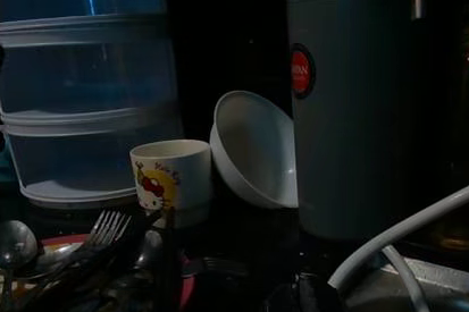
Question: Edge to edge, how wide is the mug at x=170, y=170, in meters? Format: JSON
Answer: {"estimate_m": 0.077}

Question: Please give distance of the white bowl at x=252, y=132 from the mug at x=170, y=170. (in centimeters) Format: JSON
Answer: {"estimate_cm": 12.6}

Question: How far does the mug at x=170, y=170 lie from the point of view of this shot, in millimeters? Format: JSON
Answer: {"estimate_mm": 458}

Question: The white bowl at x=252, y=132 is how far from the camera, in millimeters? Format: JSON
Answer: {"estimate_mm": 540}

